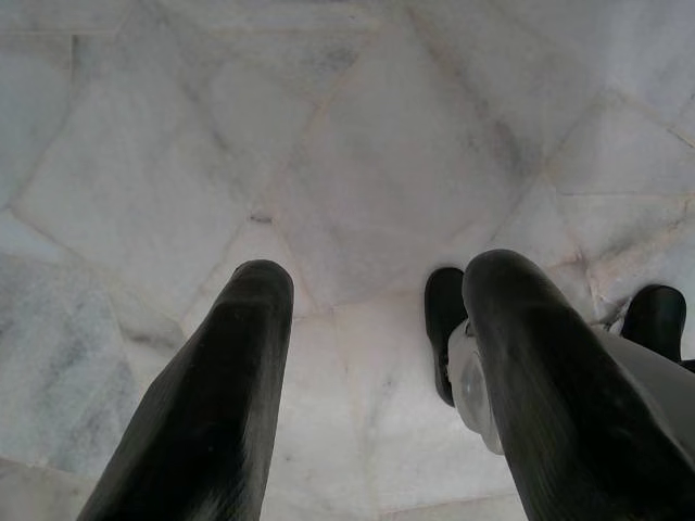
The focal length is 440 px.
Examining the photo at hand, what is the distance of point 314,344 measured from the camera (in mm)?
656

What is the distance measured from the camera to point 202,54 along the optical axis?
64.8 cm

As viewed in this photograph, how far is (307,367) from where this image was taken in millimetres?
659

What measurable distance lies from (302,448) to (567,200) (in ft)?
1.744

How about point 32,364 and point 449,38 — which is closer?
point 449,38

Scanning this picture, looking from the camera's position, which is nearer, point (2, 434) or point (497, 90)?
point (497, 90)

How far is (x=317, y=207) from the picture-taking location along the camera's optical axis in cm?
64.6

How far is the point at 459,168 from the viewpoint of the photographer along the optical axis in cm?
63.0

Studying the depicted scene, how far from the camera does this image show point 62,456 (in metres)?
0.692

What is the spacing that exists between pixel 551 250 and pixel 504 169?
13.2 cm

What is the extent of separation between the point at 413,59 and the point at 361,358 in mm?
438

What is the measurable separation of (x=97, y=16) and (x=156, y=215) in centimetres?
30.9

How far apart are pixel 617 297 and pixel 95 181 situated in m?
0.788

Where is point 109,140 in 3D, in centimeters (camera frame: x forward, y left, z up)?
(66.4, 36.6, 18.0)

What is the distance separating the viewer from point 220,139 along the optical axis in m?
0.651

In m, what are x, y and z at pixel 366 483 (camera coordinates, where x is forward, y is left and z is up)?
(0.664, -0.022, -0.337)

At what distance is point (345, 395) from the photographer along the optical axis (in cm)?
65.8

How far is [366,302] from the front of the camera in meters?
0.648

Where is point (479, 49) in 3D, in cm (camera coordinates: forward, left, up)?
(62.2, -18.0, 29.7)

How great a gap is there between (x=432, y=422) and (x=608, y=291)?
316 millimetres
